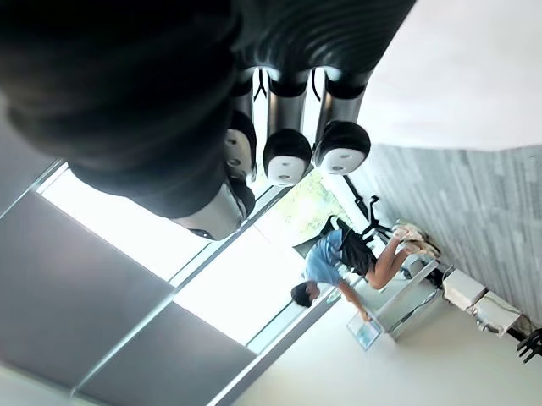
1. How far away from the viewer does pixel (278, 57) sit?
Pixel (278, 57) has a depth from the camera of 75 mm.
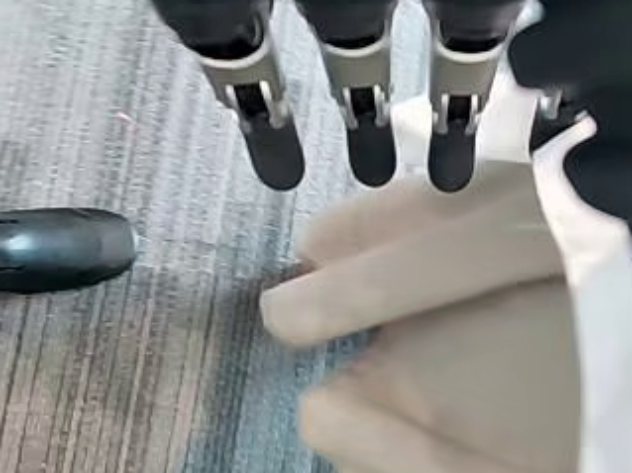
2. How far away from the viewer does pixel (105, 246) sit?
Pixel (105, 246) has a depth from the camera of 546 mm.
